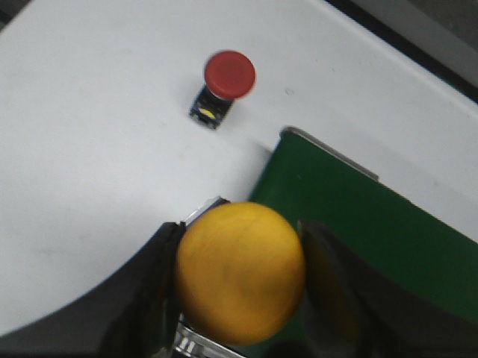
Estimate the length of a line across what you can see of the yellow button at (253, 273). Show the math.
True span ≈ 3.6 cm
Opposite edges: (175, 273), (304, 273)
Span in the image = 304 - 175 = 129 px
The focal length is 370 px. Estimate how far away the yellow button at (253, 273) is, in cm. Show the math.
Distance = focal length × true span / span in the image = 370 × 3.6 / 129 = 10.3 cm
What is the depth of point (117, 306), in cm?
7.0
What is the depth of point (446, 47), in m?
0.376
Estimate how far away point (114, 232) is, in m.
0.288
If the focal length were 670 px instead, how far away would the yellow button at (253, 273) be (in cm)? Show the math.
Distance = focal length × true span / span in the image = 670 × 3.6 / 129 = 18.7 cm
